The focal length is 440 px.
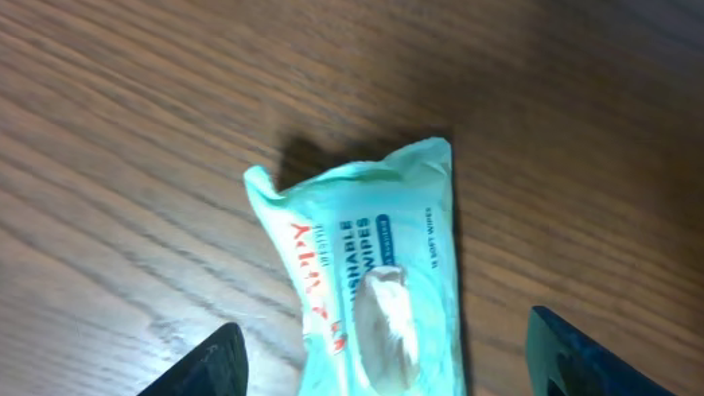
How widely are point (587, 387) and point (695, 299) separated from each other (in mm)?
157

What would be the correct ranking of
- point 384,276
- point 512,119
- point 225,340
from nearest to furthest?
point 225,340 < point 384,276 < point 512,119

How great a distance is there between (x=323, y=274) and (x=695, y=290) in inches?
6.35

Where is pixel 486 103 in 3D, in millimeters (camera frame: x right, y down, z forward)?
(55, -38, 174)

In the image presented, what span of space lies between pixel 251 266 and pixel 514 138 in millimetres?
120

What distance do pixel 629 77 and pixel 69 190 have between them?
0.232 meters

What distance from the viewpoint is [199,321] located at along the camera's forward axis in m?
0.183

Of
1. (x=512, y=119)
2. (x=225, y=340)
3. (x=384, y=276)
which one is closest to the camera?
(x=225, y=340)

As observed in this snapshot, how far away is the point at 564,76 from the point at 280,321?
0.504 ft

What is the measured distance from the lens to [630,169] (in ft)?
0.575

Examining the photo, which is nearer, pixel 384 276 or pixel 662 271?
pixel 384 276

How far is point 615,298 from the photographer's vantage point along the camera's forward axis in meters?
0.180

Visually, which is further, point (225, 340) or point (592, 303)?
point (592, 303)

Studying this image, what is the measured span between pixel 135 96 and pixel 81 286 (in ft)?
0.263

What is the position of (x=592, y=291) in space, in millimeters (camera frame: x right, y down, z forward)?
(102, 40, 180)

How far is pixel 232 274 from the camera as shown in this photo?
0.594 ft

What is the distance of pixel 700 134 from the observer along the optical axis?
0.173 m

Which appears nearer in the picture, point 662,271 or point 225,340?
point 225,340

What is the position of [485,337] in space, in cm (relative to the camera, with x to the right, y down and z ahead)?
(5.6, 5.9, 18.2)

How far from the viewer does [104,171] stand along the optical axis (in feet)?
0.585

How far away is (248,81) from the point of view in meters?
0.174

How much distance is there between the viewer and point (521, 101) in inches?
6.83

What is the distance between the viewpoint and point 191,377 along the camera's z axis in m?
0.072
